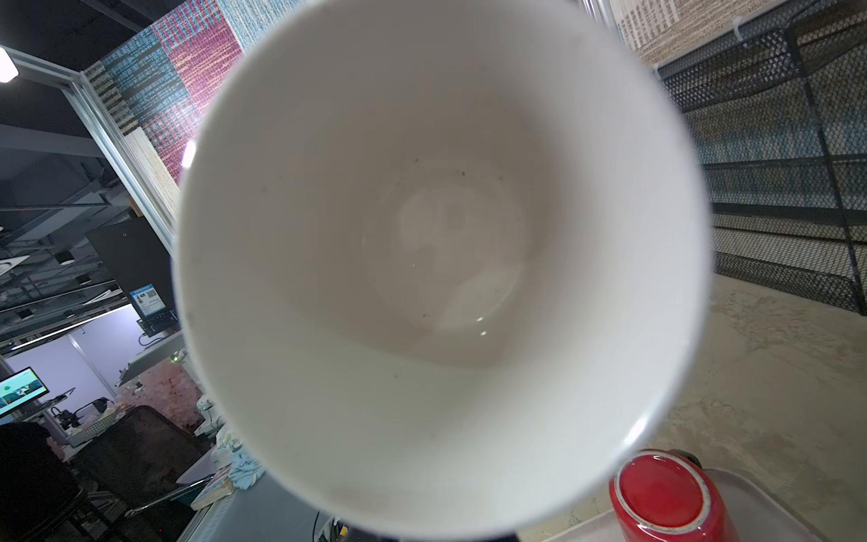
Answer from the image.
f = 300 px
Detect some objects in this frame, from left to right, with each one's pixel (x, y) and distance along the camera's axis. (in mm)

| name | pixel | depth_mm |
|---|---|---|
| black mesh chair | [140, 460] | 1565 |
| light blue cloth | [245, 470] | 776 |
| red ceramic mug | [656, 496] | 269 |

